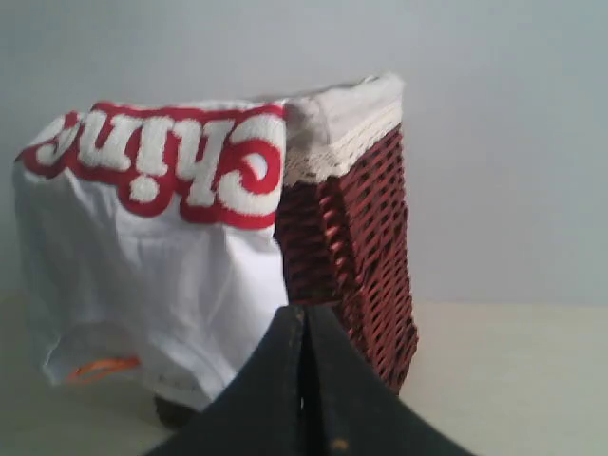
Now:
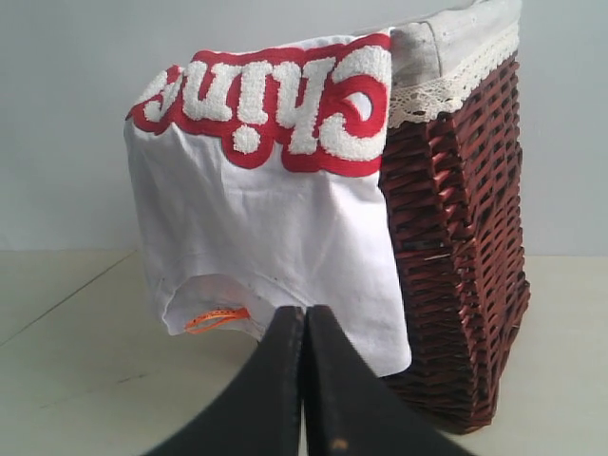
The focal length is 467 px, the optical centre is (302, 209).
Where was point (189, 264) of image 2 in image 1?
[77, 311]
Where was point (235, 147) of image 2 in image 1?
[131, 196]
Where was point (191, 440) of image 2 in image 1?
on the gripper
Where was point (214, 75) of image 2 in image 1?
[113, 126]
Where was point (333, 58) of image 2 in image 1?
[232, 122]
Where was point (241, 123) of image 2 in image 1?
[140, 173]
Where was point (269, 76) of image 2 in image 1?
[170, 132]
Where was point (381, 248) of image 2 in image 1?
[273, 298]
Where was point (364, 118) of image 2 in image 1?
[260, 177]
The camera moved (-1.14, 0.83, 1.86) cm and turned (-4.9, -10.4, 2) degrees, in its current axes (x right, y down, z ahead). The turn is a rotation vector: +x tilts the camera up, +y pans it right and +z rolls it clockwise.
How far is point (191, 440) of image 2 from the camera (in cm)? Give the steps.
Same point in image 1: it moves with the camera, so can't triangulate
Depth by eye ≈ 6.3 cm
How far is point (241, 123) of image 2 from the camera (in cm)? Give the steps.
Same point in image 1: (140, 173)
Lens distortion: small
Corrected for the turn = (140, 173) rotated by (4.9, 10.4, -2) degrees = (227, 139)
Shift in y = 139 - 123 = 16 px
Pixels from centre = 139 - 209 = -70 px
Depth = (focal length × move down - pixels from centre × move ahead) / shift = (467 × 0.83 - (-70) × 1.86) / 16 = (387.61 - (-130.2)) / 16 = 517.81 / 16 = 32.4 cm
